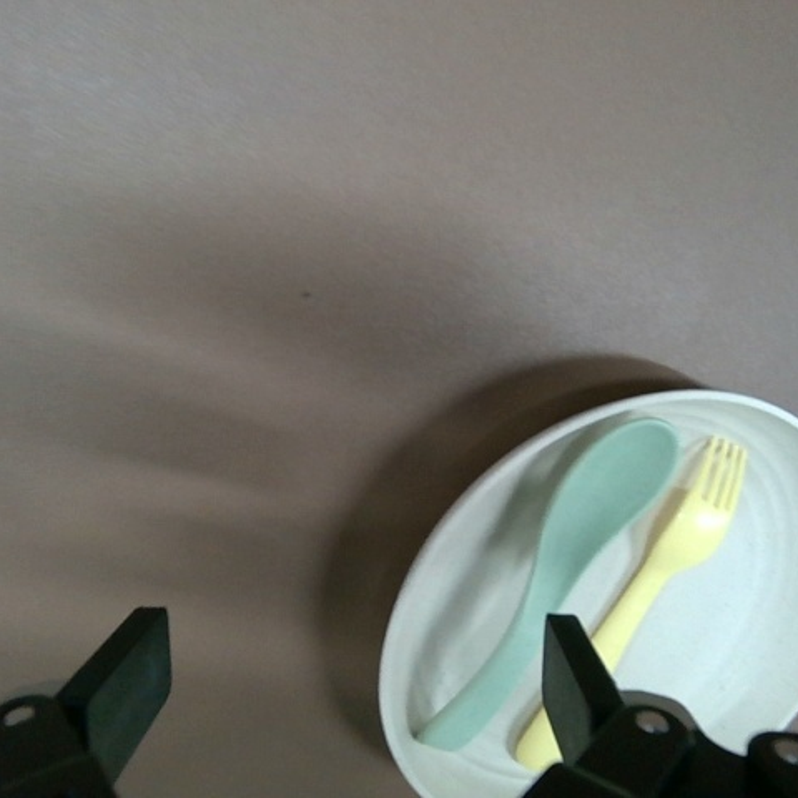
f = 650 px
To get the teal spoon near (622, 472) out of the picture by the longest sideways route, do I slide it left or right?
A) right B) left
B) left
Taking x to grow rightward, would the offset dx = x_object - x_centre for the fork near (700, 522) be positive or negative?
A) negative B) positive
B) positive
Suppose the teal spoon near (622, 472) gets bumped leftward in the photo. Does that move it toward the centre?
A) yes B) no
A) yes
